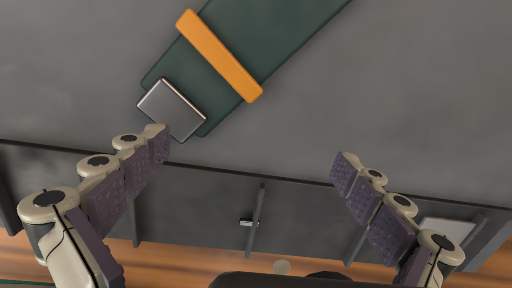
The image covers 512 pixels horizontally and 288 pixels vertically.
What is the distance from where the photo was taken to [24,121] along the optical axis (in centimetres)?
20.6

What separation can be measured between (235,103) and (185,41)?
6.4 cm

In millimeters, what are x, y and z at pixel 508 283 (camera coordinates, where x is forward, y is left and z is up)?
(365, -436, -241)

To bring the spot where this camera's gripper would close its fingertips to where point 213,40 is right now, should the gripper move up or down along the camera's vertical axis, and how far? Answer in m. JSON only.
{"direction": "up", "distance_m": 0.087}

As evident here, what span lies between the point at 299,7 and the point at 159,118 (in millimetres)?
149

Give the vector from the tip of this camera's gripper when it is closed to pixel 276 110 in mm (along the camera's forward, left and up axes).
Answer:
(59, -21, 39)

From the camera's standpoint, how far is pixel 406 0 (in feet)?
0.562

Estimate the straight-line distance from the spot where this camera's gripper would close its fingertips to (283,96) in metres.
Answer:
0.079

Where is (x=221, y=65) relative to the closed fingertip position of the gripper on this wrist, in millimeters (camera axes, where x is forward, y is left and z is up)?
(23, 27, 70)

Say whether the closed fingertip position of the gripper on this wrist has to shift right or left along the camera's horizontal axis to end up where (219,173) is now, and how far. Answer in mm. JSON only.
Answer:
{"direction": "left", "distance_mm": 38}

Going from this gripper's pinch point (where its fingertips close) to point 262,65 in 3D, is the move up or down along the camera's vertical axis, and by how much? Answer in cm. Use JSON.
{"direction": "up", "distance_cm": 7.3}

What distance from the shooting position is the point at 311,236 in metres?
0.273

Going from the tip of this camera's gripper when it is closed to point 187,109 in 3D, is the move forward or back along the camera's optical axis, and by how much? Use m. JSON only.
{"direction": "forward", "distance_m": 0.038}

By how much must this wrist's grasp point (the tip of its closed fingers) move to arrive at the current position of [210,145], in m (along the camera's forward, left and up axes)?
(0.073, 0.047, 0.004)

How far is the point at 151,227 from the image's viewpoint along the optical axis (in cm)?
25.9

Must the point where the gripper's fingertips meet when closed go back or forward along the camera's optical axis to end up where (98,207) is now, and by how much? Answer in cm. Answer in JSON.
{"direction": "back", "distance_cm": 7.3}

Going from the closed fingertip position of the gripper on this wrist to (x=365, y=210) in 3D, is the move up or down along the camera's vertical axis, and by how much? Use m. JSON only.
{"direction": "down", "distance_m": 0.030}

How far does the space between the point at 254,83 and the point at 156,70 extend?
0.084 meters

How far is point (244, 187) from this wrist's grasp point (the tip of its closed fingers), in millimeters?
98

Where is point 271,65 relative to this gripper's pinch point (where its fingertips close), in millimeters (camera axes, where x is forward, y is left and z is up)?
(31, -14, 73)
